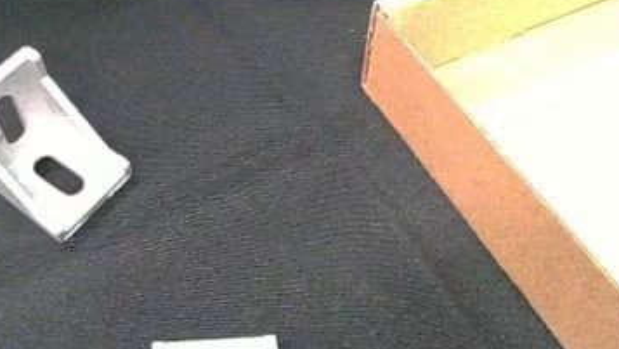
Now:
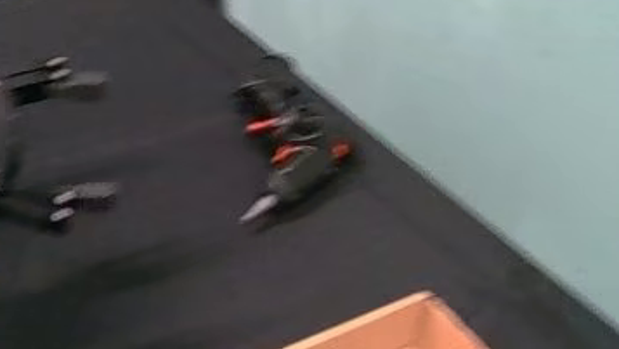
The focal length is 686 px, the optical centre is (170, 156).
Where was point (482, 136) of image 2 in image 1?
out of view
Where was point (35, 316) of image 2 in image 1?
out of view
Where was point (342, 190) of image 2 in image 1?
out of view
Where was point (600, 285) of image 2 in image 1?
out of view
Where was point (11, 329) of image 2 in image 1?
out of view
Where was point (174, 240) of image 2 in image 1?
out of view
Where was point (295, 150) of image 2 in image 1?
out of view
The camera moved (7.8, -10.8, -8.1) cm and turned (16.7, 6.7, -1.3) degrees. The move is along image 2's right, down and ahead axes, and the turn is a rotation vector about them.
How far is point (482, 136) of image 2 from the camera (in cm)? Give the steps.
Match in image 1: out of view, so can't triangulate
Depth by eye ≈ 80.1 cm
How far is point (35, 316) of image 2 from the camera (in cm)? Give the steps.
Match in image 1: out of view, so can't triangulate
Depth by eye ≈ 41.1 cm
